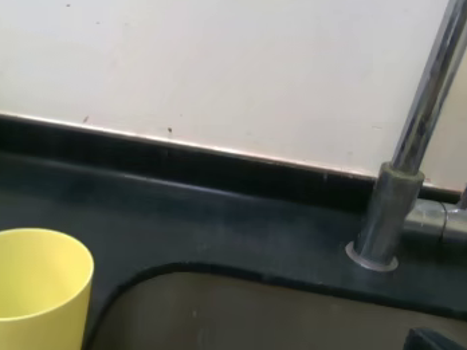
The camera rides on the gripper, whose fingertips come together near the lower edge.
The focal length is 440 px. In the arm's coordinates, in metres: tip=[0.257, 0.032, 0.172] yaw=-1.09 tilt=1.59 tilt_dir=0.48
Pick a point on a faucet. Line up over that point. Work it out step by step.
Faucet: at (431, 102)
Going straight down, the gripper lands: below the picture
Error right in the picture ≈ 0.194 m
Error up in the picture ≈ 0.278 m
Picture right, in the arm's axes = (cos(yaw), sin(yaw)) = (cos(-1.09), sin(-1.09)) = (0.462, -0.887)
Picture up, in the arm's axes = (-sin(yaw), cos(yaw)) = (0.887, 0.462)
Move = error right × picture right + error up × picture up = 0.194 × (0.462, -0.887) + 0.278 × (0.887, 0.462) = (0.336, -0.044) m
New position = tip + move = (0.257, 0.032) + (0.336, -0.044) = (0.593, -0.012) m
Distance to move = √(0.336² + (-0.044)²) = 0.339 m
Already lined up (within 0.02 m)? 0.339 ≥ 0.02, so no
